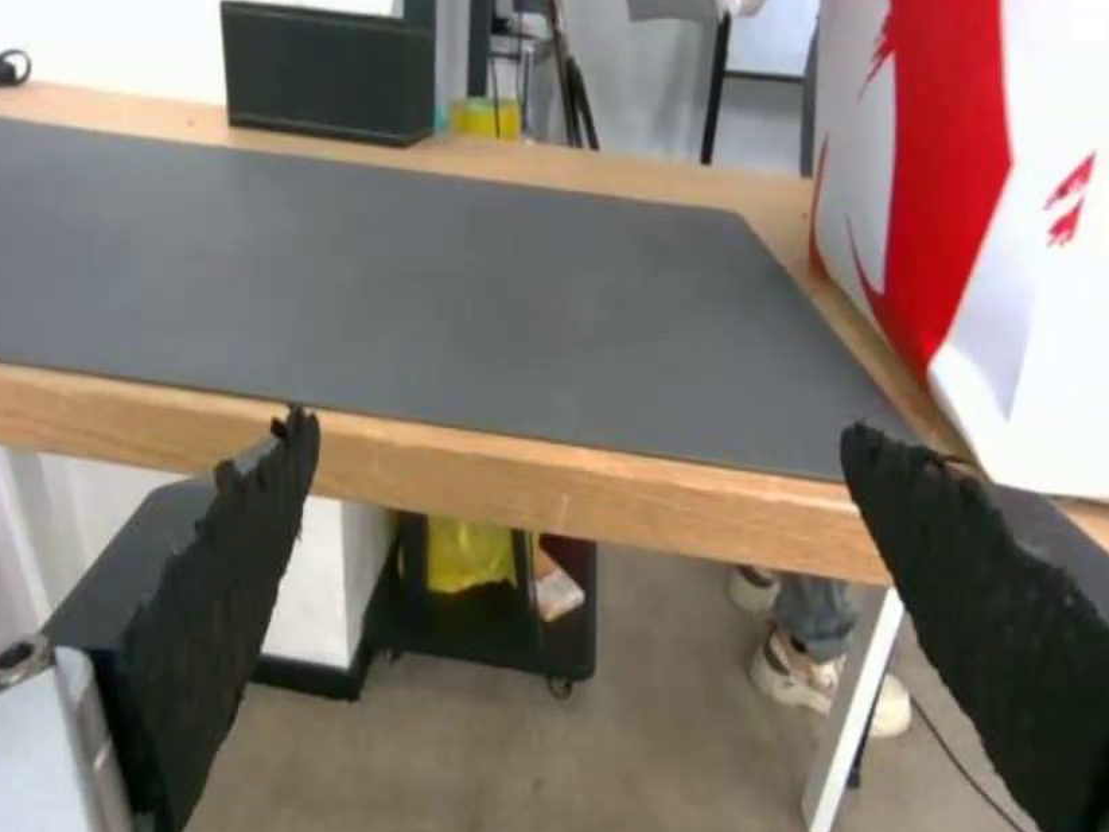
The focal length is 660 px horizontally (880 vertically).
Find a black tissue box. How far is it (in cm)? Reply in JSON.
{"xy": [320, 73], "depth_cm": 68.2}
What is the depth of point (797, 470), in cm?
22.7
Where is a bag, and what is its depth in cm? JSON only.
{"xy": [997, 100], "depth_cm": 22.0}
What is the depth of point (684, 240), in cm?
47.8
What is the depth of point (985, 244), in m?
0.229
